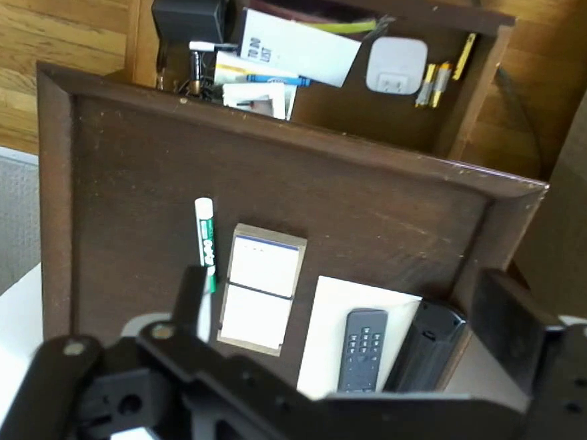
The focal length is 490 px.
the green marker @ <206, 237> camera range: 54.6 cm
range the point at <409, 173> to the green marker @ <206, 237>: 22.8 cm
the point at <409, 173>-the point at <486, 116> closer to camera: The point at <409, 173>
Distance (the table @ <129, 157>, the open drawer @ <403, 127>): 31.6 cm
